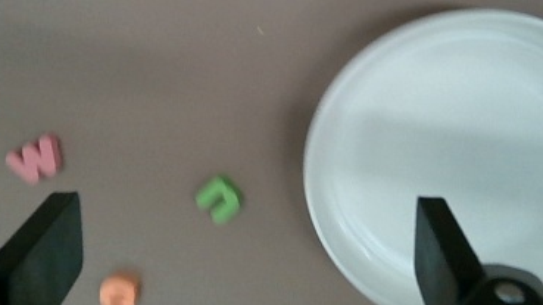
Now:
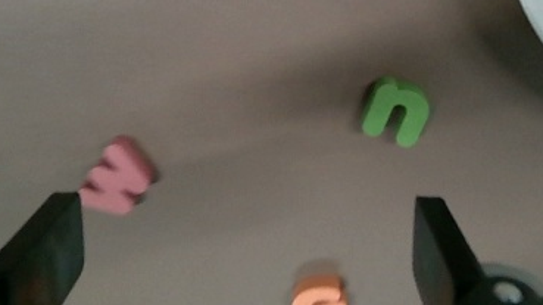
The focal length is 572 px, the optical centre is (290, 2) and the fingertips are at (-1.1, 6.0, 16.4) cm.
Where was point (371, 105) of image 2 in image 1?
[206, 189]
